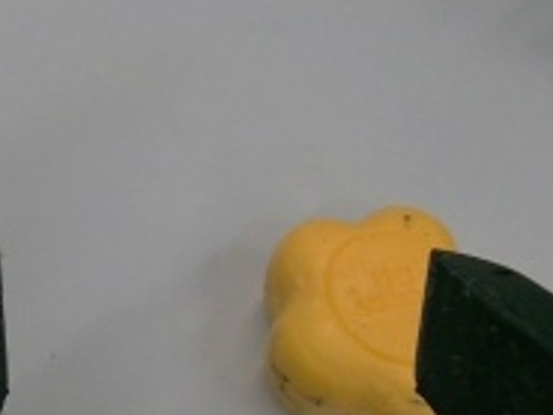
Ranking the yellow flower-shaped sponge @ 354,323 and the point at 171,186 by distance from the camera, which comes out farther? The point at 171,186, it's more distant.
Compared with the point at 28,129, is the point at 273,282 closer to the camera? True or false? true
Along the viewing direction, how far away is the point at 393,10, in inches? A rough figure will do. Somewhere near 12 inches.
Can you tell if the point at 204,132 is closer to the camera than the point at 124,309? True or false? false
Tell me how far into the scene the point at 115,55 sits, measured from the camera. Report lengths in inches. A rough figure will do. 10 inches.
